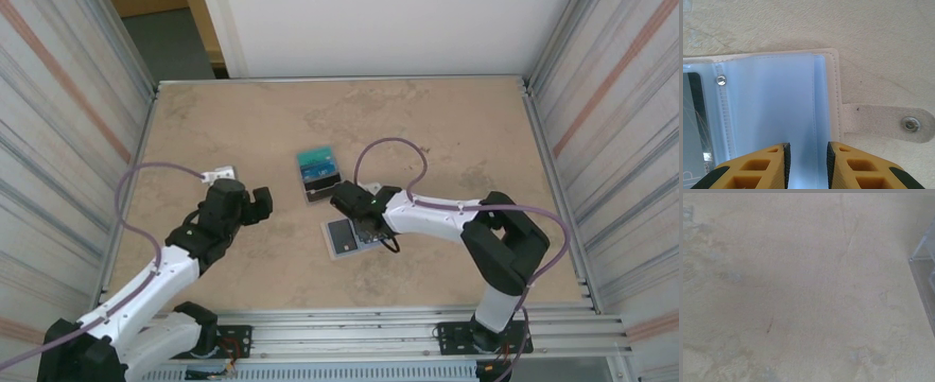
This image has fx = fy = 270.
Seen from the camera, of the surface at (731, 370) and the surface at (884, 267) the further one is the surface at (884, 267).
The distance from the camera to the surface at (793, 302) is 23 cm.
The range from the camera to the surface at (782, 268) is 24 cm.
